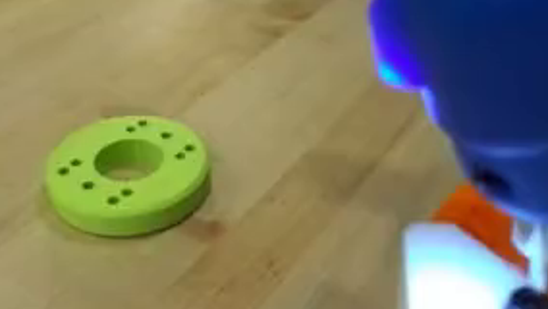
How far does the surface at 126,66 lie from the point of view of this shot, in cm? approx. 53.2 centimeters
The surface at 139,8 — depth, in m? approx. 0.601 meters
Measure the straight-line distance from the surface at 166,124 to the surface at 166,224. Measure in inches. approx. 2.8 inches
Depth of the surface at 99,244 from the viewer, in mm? approx. 393 millimeters
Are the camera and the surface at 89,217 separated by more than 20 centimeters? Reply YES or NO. YES
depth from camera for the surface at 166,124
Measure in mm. approx. 442 millimeters
